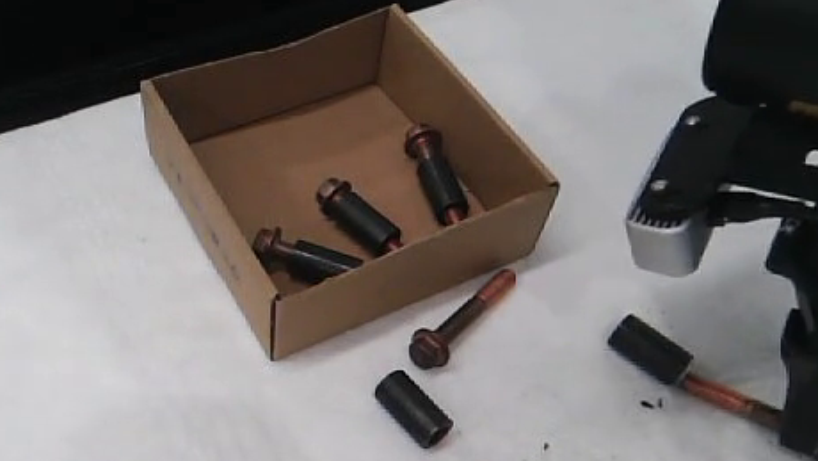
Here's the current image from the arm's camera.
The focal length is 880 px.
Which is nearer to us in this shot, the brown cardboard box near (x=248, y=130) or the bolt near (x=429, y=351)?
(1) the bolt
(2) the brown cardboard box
1
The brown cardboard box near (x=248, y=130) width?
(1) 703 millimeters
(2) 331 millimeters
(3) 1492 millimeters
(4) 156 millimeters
4
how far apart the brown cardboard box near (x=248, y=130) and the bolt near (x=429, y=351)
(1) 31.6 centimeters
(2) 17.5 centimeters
2
